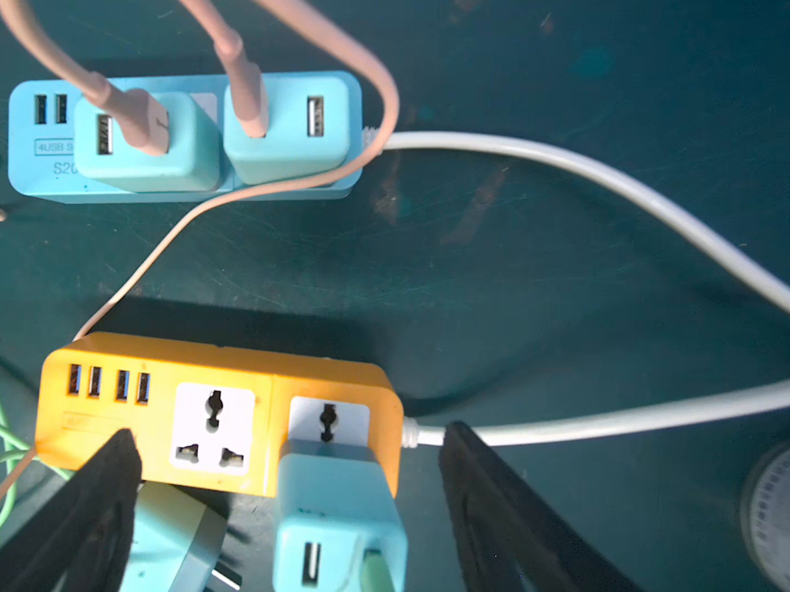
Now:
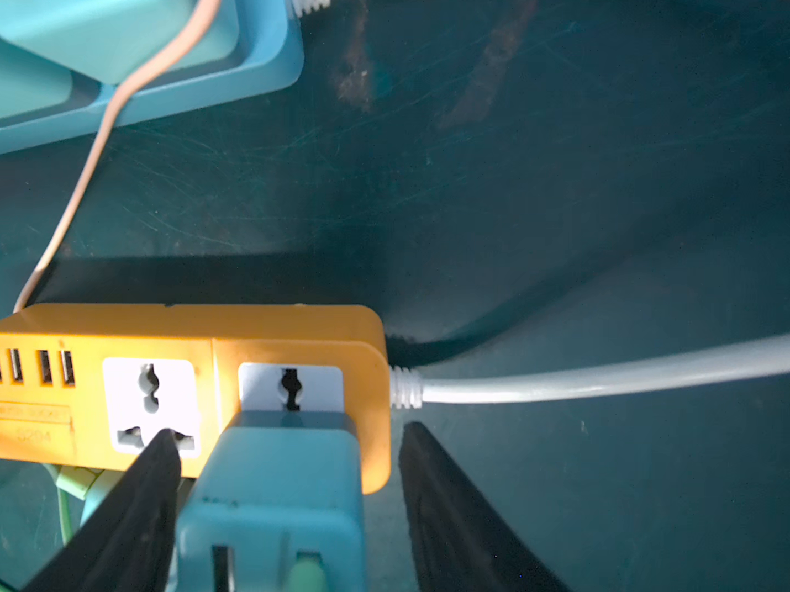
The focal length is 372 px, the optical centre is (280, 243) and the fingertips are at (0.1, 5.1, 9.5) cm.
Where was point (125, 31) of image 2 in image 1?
[295, 166]
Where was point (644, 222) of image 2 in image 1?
[564, 328]
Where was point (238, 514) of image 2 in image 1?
[326, 521]
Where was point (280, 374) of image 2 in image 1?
[322, 408]
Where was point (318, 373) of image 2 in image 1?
[351, 409]
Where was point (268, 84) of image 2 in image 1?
[332, 196]
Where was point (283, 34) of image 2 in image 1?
[358, 173]
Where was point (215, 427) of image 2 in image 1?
[264, 449]
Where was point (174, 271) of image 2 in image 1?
[228, 319]
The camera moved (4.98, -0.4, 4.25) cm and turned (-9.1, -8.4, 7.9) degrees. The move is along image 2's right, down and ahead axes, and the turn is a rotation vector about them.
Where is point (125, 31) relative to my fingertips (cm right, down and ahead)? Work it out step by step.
In image 1: (295, 166)
Lens distortion: small
Corrected for the turn = (295, 166) rotated by (9.1, 8.4, -7.9) degrees = (337, 95)
Parallax in x = 337 - 125 = 212 px
Pixels from centre = 337 - 280 = 57 px
Depth = (focal length × move right - pixels from centre × move ahead) / parallax = (372 × 4.98 - 57 × 4.25) / 212 = (1852.56 - 242.25) / 212 = 1610.31 / 212 = 7.6 cm
Right of the camera ≈ -3.2 cm
Down from the camera ≈ -4.0 cm
From the fingertips = (right, down, depth) - fingertips = (-3.2, -4.0, 7.6) - (0.1, 5.1, 9.5) = (-3.3, -9.1, -1.9) cm
Between the fingers? no
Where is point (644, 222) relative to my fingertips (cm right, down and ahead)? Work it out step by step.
In image 1: (564, 328)
Lens distortion: small
Corrected for the turn = (564, 328) rotated by (9.1, 8.4, -7.9) degrees = (662, 227)
Parallax in x = 662 - 644 = 18 px
Pixels from centre = 662 - 280 = 382 px
Depth = (focal length × move right - pixels from centre × move ahead) / parallax = (372 × 4.98 - 382 × 4.25) / 18 = (1852.56 - 1623.5) / 18 = 229.06 / 18 = 12.7 cm
Right of the camera = (x - centre x) × depth / focal length = (644 - 280) × 12.7 / 372 = 12.4 cm
Down from the camera = (y - centre y) × depth / focal length = (222 - 243) × 12.7 / 372 = -0.7 cm
From the fingertips = (right, down, depth) - fingertips = (12.4, -0.7, 12.7) - (0.1, 5.1, 9.5) = (12.3, -5.8, 3.2) cm
Between the fingers? no
